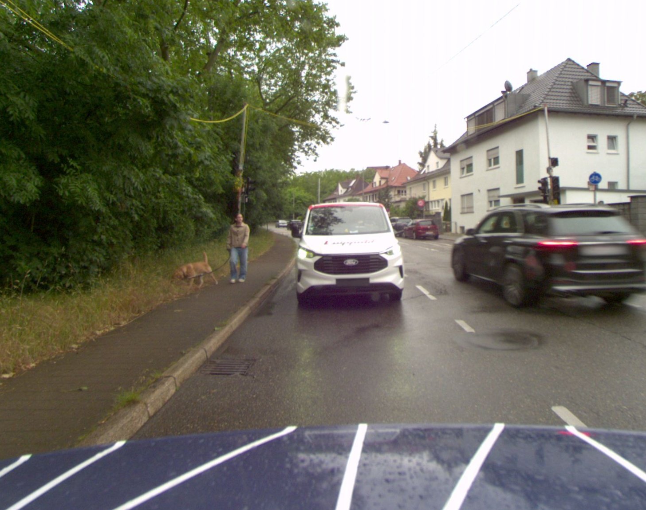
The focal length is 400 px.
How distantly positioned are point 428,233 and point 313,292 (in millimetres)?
22016

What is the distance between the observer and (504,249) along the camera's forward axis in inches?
271

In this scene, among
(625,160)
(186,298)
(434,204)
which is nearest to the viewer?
(186,298)

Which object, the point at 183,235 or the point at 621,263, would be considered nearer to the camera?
the point at 621,263

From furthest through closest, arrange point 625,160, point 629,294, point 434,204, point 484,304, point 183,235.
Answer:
1. point 434,204
2. point 625,160
3. point 183,235
4. point 484,304
5. point 629,294

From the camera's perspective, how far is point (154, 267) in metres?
10.00

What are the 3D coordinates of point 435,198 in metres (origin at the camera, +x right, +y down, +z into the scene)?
(15.40, -7.56, 52.49)

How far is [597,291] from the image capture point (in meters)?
4.68

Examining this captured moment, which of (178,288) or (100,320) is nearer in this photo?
(100,320)

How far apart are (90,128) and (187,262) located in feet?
12.0

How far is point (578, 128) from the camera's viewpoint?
2229 cm

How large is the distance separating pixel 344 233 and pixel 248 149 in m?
10.5

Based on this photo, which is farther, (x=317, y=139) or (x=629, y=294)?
(x=317, y=139)

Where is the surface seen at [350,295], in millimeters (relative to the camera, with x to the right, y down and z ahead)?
(500, 654, 6760)

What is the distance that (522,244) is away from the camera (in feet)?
21.0

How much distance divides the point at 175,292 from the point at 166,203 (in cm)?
393

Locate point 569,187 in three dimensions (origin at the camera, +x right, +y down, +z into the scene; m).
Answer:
(14.78, -4.00, 22.46)

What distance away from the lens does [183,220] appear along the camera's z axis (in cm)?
1163

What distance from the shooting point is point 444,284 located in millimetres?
9760

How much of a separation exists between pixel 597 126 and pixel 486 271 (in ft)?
70.8

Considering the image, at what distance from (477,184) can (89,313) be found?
2916 cm

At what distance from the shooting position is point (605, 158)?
2257 centimetres

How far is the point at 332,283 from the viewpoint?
6.94 m
